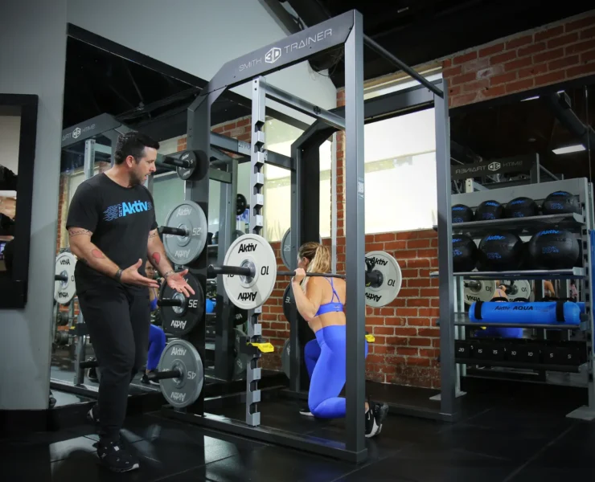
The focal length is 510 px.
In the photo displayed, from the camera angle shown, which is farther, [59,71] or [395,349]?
[395,349]

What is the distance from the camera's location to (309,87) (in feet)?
16.9

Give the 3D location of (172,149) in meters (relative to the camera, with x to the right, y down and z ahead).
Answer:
(-1.09, -0.80, 4.45)

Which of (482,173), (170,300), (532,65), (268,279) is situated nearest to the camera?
(268,279)

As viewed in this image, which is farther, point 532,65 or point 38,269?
point 532,65

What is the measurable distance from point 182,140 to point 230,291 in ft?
6.39

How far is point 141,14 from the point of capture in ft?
12.7

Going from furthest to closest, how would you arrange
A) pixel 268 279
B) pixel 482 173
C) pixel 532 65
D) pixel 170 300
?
pixel 482 173, pixel 532 65, pixel 170 300, pixel 268 279

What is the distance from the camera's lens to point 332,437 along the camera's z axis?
2969mm

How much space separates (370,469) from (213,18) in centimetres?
372

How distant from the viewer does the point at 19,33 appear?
3230 millimetres

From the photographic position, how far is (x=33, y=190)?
3.18 meters

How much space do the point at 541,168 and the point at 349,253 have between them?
4.06 metres

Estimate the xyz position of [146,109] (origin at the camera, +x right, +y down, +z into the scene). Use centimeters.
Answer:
(-121, -105, 406)

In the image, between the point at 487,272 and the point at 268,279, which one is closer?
the point at 268,279

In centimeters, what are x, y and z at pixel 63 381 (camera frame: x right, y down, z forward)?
(-151, 91, 328)

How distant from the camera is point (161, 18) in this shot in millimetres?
3988

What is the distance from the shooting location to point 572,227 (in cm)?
388

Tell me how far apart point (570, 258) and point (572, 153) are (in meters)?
2.40

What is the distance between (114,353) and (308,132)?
2.59 meters

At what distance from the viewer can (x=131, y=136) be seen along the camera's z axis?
255 cm

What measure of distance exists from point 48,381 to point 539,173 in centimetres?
488

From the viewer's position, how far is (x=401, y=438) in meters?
2.92
